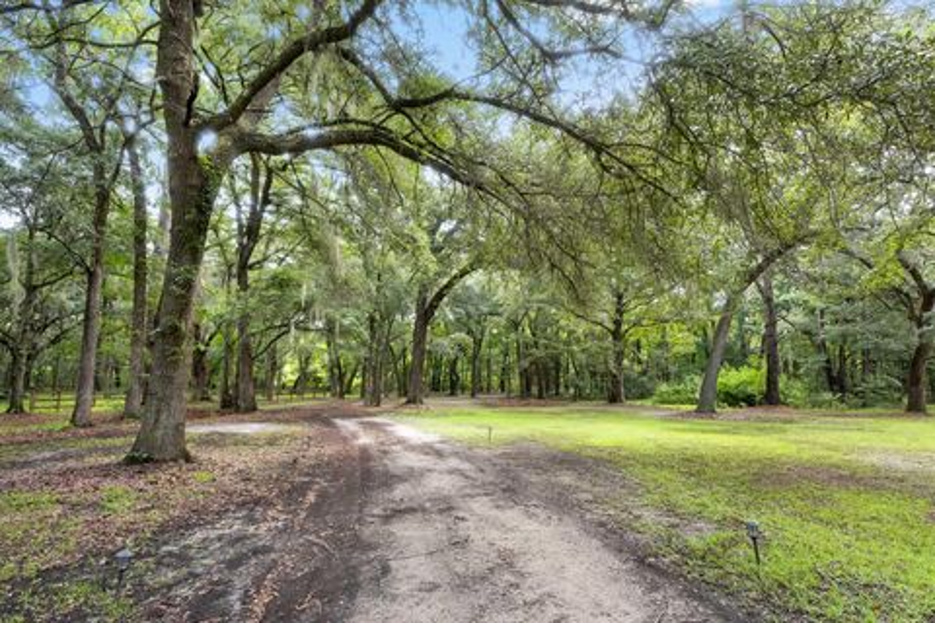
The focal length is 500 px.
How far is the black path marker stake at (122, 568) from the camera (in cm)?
311.1
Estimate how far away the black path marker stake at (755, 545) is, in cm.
358.8
